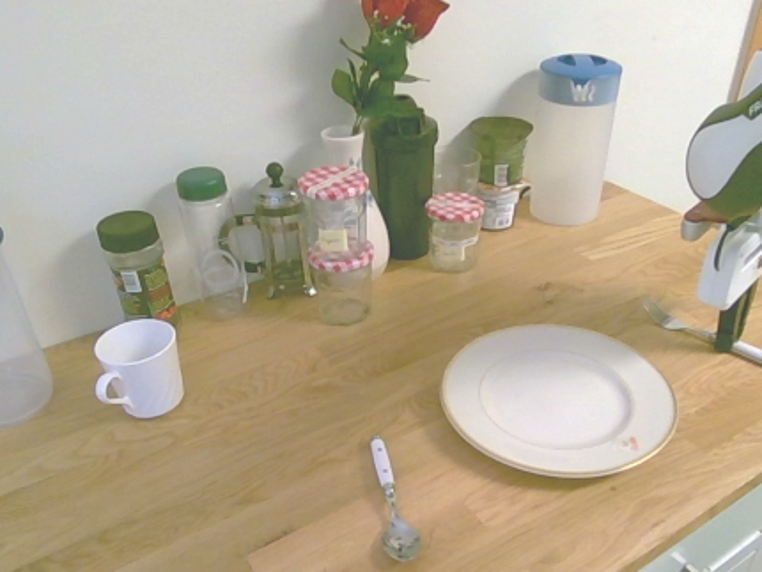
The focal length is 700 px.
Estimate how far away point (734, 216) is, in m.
0.627
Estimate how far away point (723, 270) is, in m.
0.722
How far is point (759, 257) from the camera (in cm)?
76.8
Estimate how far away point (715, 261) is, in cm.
71.8
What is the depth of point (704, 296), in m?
0.746
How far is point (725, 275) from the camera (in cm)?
72.2
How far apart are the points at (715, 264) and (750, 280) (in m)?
0.083
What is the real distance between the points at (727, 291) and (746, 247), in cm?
4.9
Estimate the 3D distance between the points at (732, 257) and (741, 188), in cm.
13.3
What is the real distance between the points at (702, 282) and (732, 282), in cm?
2.9
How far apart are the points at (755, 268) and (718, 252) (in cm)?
9.3
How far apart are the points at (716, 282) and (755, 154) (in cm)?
18.7
